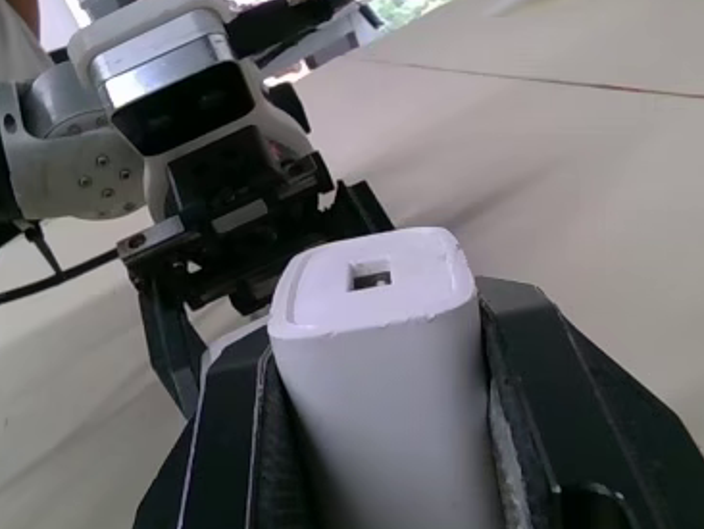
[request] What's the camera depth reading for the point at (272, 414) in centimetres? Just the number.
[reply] 7.4
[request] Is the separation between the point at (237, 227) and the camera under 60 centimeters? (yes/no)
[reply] yes
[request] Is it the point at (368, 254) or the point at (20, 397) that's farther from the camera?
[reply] point at (20, 397)
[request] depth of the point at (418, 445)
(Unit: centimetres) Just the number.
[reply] 7.6
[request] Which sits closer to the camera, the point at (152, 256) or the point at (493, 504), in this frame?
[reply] point at (493, 504)
